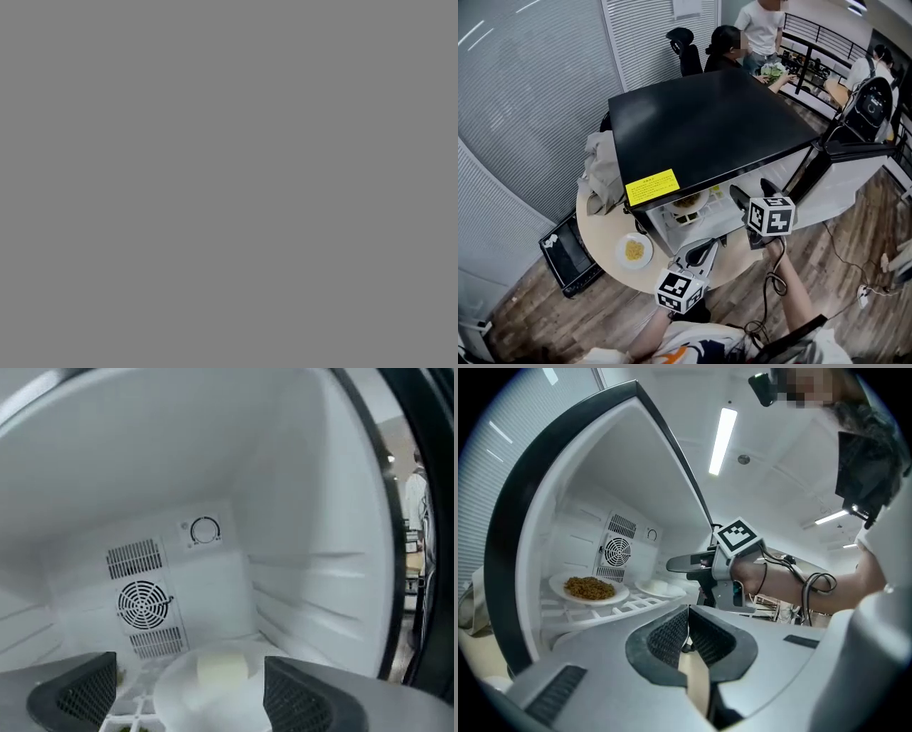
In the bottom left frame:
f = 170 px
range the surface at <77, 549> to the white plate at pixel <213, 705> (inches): 11.6
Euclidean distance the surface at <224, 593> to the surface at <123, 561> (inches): 6.7
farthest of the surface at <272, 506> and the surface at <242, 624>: surface at <242, 624>
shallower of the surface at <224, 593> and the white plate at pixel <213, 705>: white plate at pixel <213, 705>
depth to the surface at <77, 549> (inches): 8.2
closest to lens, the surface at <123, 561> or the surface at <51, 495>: surface at <51, 495>
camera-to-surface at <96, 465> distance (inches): 3.8
